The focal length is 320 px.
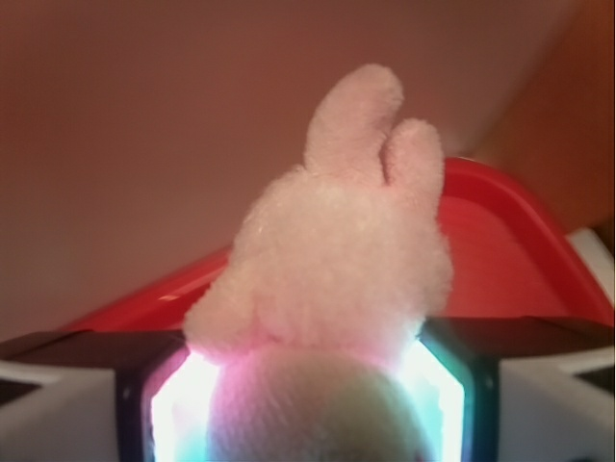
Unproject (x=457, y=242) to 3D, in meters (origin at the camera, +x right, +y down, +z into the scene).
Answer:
(0.094, 0.004, 0.178)

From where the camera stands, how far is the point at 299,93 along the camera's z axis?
0.359 ft

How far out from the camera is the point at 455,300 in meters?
0.162

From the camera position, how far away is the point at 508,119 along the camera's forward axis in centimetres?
15.9

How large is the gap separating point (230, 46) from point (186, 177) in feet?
0.161

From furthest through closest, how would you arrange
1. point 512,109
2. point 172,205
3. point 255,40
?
point 512,109 > point 172,205 > point 255,40

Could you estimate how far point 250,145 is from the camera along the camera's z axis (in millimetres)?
119

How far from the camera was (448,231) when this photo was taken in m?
0.182

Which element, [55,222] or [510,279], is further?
[510,279]

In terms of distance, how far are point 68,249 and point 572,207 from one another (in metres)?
0.234

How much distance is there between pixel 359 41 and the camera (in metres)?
0.103

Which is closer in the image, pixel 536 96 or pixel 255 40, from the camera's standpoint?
pixel 255 40

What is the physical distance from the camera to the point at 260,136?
11.7 centimetres

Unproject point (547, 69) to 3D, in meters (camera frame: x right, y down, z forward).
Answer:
(0.113, -0.074, 0.128)

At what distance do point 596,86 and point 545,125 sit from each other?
0.102 feet

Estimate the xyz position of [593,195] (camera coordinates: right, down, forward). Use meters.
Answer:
(0.146, -0.019, 0.140)

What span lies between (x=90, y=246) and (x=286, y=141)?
87 mm

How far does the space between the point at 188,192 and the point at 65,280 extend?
0.065 meters

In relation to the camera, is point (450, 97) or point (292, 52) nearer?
point (292, 52)

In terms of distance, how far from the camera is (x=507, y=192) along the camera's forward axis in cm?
17.5

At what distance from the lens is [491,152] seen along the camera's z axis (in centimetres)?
17.8

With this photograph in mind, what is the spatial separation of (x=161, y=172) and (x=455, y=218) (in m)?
0.162

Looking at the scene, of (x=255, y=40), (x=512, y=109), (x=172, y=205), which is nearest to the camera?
(x=255, y=40)
